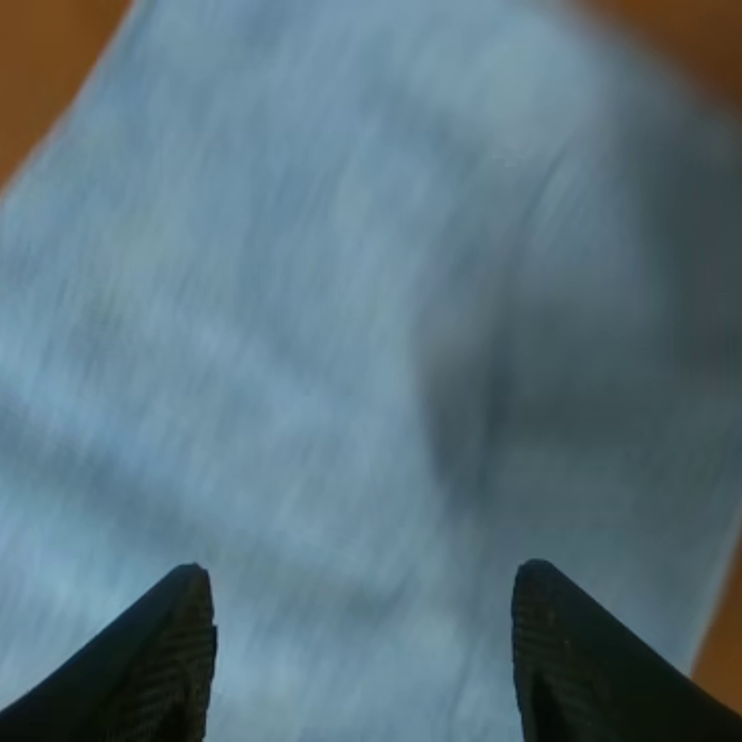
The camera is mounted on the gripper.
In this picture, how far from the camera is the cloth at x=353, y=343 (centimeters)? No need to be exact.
19 cm
